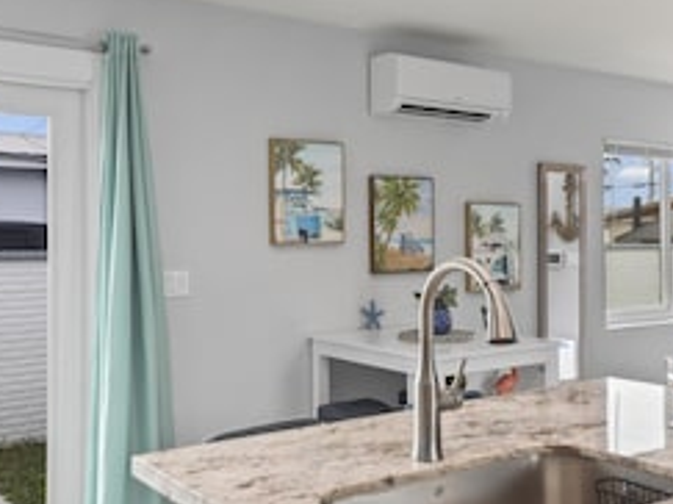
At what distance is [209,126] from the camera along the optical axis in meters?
3.67

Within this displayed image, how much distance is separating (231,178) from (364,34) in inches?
42.9

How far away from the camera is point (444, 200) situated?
4.49 meters

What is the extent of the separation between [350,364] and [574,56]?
2.25 m

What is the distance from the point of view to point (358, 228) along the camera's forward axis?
164 inches

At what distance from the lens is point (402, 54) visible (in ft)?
14.0

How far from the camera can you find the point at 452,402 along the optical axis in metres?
1.66

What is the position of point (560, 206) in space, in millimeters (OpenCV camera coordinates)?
(1367, -277, 4998)

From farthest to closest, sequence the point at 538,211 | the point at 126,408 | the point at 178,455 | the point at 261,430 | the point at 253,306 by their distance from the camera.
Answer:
the point at 538,211 → the point at 253,306 → the point at 126,408 → the point at 261,430 → the point at 178,455

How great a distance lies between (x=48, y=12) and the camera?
3.30 metres

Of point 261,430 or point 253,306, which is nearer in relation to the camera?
point 261,430

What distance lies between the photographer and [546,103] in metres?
4.97

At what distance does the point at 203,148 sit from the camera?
144 inches

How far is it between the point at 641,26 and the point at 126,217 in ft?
8.86

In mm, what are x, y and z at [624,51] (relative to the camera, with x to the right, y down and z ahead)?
(1629, -1132, 4645)

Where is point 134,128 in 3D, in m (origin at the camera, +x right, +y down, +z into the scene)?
(-0.80, -0.49, 3.32)

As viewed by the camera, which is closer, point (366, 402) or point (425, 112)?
point (366, 402)

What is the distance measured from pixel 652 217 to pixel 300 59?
9.68ft

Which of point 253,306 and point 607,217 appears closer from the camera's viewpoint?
point 253,306

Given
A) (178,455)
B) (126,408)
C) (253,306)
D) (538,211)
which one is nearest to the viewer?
(178,455)

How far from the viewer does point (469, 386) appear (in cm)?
387

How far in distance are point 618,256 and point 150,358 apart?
3380 millimetres

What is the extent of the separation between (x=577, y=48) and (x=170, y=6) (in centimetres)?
229
